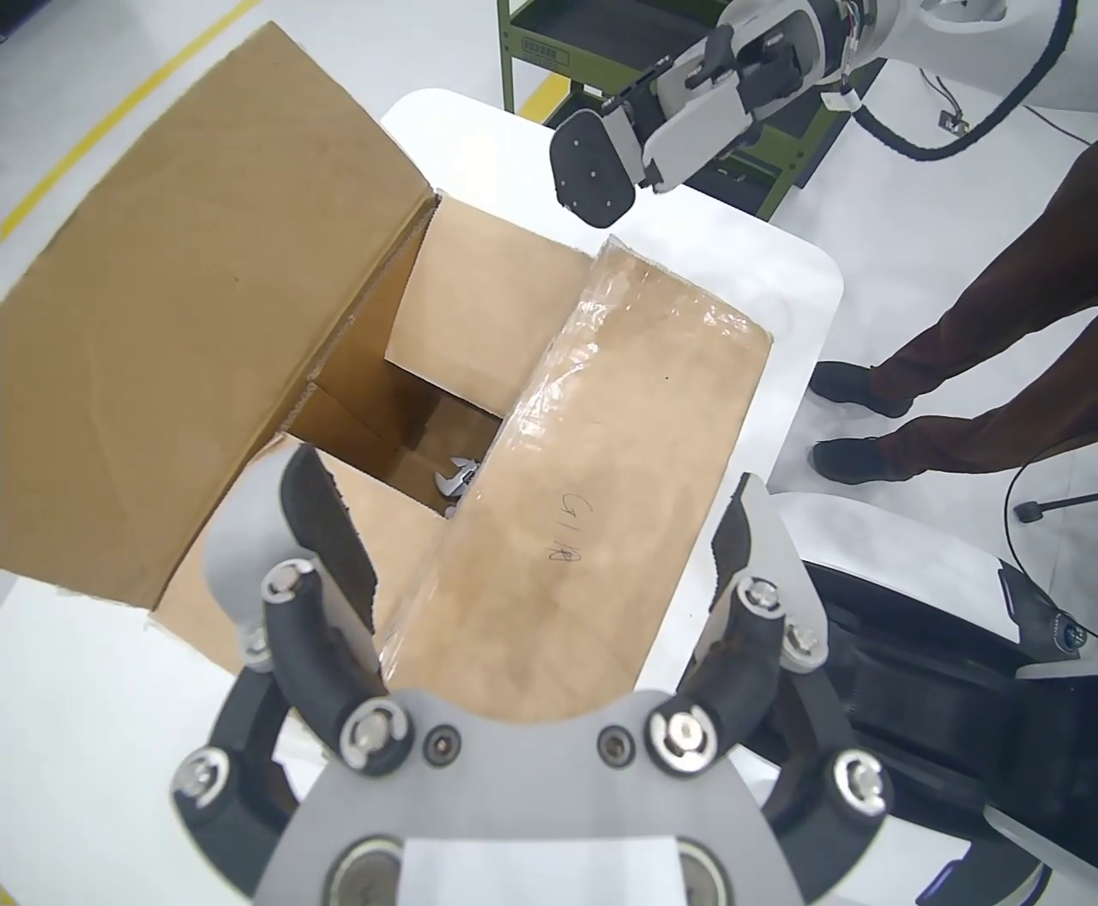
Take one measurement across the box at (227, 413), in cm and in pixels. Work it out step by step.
Physical size ~ 31.0 cm
Edges: (94, 595), (412, 163)
Apparent size = sqrt((412 - 94)**2 + (595 - 163)**2) = 536 px
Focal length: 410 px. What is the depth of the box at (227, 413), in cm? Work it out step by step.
Depth = focal length * physical size / apparent size = 410 * 31.0 / 536 = 23.7 cm
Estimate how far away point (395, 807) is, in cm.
5.3
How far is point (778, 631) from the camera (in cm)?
7.6
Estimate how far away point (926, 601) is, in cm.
58.2
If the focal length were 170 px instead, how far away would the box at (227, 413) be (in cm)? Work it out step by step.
Depth = focal length * physical size / apparent size = 170 * 31.0 / 536 = 9.8 cm
